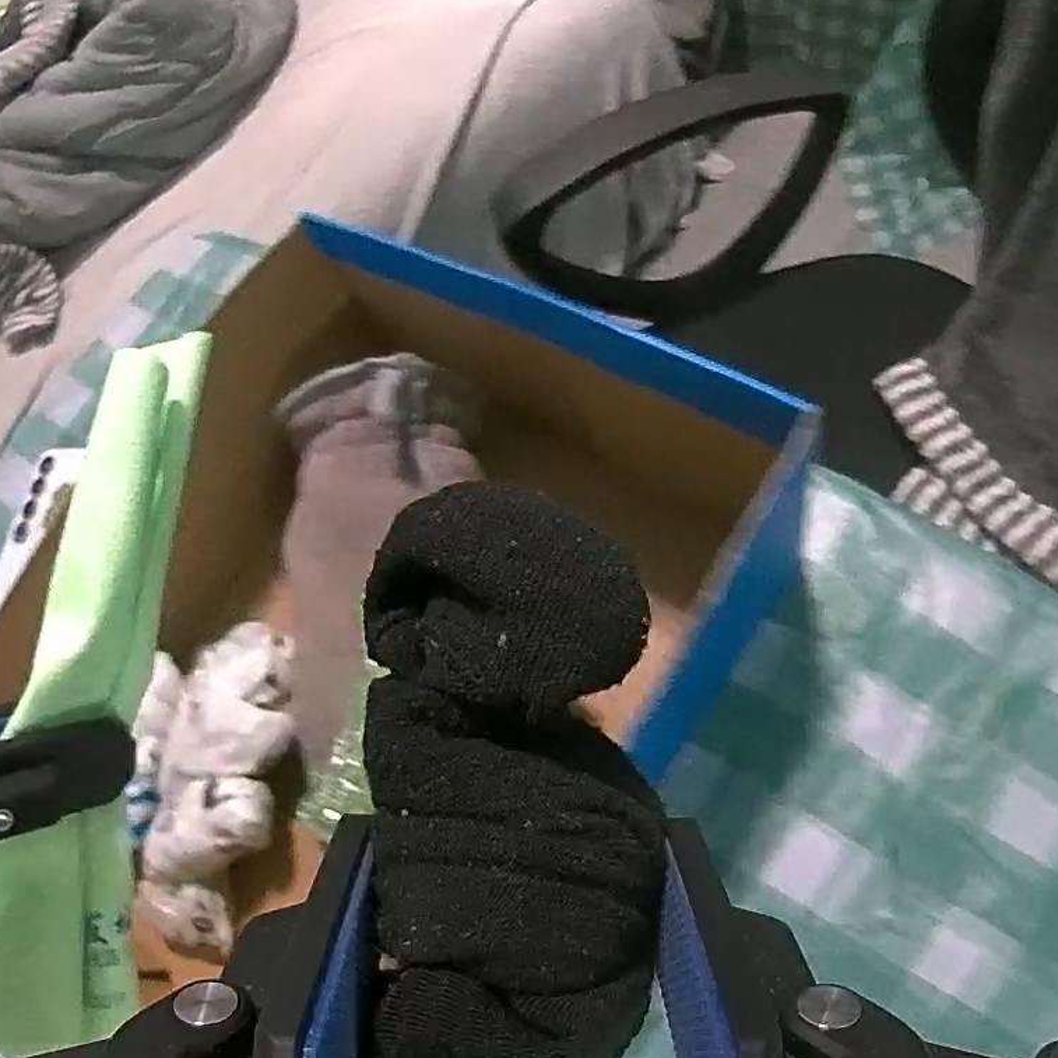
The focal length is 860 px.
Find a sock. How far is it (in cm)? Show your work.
Location: (516, 836)
Edges: (375, 840), (662, 852)
Span in pixels = sqrt((662 - 375)^2 + (852 - 840)^2) = 287 px
Physical span ≈ 3.4 cm
Depth = focal length * physical span / span in pixels = 860 * 3.4 / 287 = 10.2 cm
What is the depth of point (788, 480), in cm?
23.0
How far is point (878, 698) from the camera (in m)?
0.307
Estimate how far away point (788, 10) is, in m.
1.131
